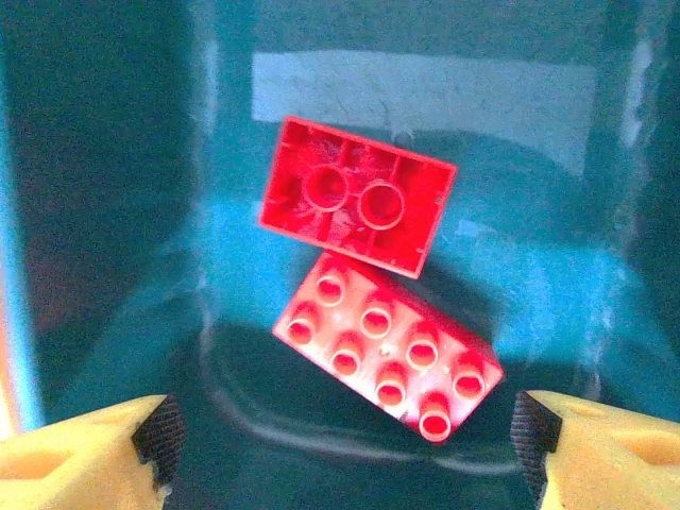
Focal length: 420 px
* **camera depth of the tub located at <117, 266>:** 11 cm
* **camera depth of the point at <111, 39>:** 10 cm
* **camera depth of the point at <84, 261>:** 10 cm
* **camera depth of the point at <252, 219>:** 14 cm
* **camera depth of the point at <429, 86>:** 12 cm
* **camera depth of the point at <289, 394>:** 15 cm
